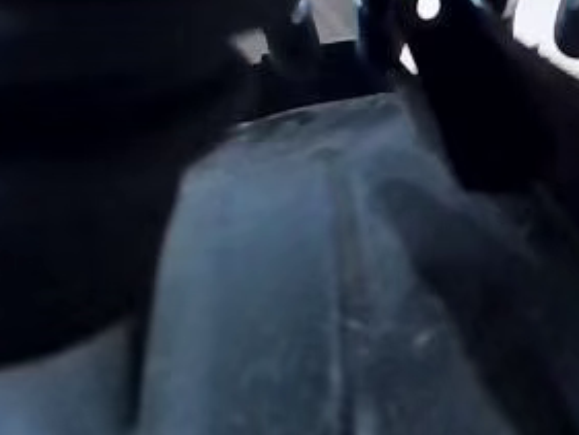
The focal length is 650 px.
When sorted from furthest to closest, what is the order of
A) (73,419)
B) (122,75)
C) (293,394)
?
1. (293,394)
2. (73,419)
3. (122,75)

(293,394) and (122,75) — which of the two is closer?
(122,75)

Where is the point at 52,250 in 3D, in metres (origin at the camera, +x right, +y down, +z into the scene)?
(-0.024, 0.003, 0.073)

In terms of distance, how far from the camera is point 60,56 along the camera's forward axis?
2.35 inches

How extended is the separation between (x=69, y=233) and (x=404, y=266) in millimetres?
91

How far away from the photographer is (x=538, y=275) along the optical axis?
0.118m

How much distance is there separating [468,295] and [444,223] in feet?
0.080

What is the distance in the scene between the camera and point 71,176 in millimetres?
67

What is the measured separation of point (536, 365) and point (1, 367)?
80 millimetres

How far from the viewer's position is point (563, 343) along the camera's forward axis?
0.356 ft

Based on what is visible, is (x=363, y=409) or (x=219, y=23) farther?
(x=363, y=409)

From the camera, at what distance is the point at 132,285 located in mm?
86

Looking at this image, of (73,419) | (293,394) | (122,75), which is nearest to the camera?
(122,75)

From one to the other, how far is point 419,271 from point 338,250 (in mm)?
27

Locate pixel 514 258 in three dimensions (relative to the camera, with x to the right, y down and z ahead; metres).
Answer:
(0.045, 0.009, 0.126)

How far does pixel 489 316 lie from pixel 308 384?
41 millimetres

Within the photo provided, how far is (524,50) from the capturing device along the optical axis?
0.385 ft

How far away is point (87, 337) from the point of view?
90 millimetres

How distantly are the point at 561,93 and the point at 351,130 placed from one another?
0.102 meters

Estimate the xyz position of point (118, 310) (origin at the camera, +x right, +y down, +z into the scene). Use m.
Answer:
(-0.021, 0.011, 0.089)

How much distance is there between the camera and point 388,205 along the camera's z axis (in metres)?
0.168

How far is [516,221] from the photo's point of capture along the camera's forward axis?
0.129 metres
